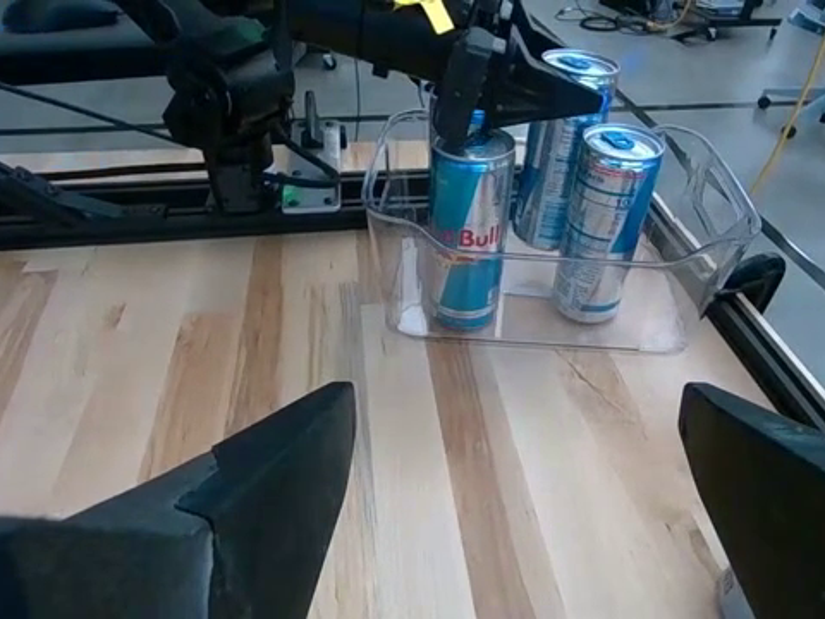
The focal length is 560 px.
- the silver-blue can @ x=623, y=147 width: 49 millimeters
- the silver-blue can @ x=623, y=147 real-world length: 140 millimeters
